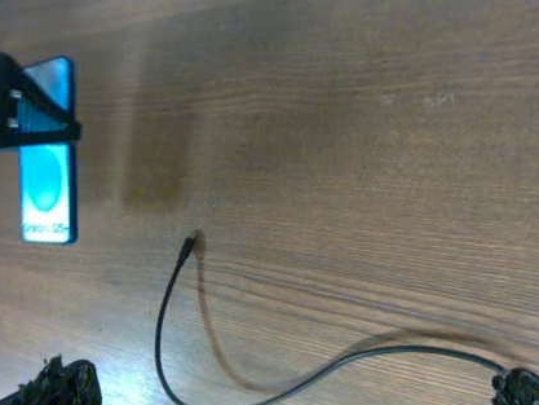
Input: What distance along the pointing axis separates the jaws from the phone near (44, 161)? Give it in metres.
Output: Around 0.281 m forward.
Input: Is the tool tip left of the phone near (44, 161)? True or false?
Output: false
